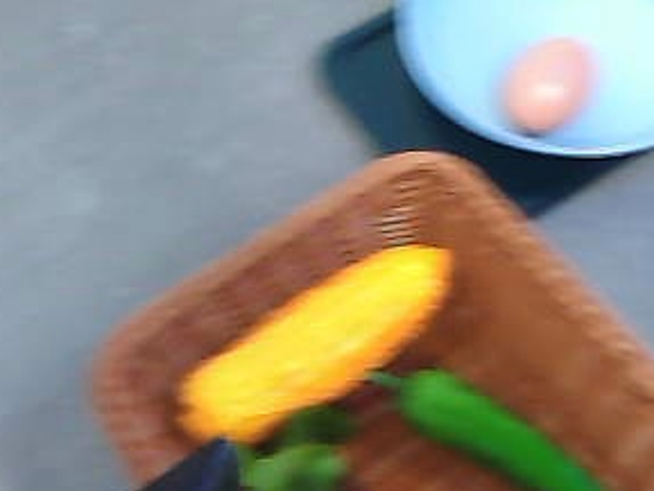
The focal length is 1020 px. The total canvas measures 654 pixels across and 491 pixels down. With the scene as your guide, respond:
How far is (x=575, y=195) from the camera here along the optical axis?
539 mm

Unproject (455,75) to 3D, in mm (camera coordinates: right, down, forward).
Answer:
(72, -96, 575)

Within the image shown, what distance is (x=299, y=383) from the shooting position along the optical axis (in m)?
0.45

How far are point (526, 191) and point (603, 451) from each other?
155mm

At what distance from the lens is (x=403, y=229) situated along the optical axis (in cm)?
50.6

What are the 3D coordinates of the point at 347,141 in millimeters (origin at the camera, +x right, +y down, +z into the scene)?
(11, -59, 584)

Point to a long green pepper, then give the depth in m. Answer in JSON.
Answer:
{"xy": [544, 489], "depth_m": 0.426}

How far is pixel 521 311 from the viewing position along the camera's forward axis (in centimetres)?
46.8

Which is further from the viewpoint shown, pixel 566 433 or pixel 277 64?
pixel 277 64

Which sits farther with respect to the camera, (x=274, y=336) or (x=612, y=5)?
(x=612, y=5)

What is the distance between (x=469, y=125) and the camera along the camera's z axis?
22.40 inches

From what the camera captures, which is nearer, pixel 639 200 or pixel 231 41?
pixel 639 200

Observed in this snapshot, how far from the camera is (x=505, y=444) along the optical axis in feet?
1.42

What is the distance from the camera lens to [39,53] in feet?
2.17

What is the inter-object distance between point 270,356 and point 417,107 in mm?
196

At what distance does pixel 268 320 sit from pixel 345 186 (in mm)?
73

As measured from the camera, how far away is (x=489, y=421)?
43.7 centimetres

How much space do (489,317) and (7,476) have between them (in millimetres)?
240
